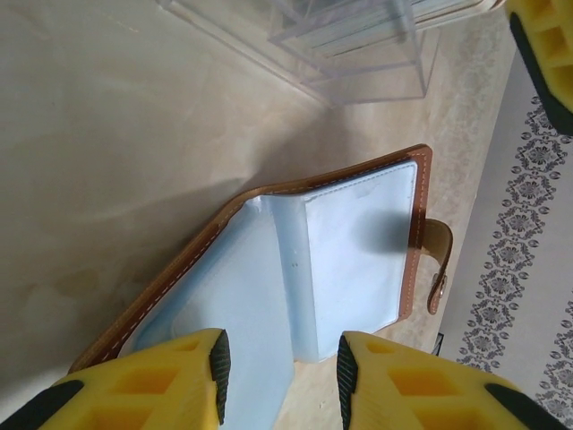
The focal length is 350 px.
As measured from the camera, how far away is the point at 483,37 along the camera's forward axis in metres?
0.364

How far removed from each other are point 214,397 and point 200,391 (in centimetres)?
1.3

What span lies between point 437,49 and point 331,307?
215 mm

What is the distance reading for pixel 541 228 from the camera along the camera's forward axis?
1.961 feet

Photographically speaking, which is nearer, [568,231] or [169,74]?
[169,74]

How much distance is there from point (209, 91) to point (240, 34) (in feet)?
0.070

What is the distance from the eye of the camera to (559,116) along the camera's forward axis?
0.102 meters

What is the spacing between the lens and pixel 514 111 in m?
0.604

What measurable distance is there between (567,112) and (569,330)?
2.195 feet

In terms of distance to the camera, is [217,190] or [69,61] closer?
[69,61]

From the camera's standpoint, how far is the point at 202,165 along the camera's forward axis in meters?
0.110

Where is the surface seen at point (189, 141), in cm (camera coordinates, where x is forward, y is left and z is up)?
(10.3, 2.7, 2.3)

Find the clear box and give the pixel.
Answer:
(358, 45)

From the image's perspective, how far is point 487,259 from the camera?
2.121 feet

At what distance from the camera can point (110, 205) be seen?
0.089 metres

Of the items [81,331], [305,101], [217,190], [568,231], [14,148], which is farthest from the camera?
[568,231]

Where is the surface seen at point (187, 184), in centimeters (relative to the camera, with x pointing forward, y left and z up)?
(10.7, 2.8, 1.0)

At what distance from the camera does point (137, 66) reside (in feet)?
0.281
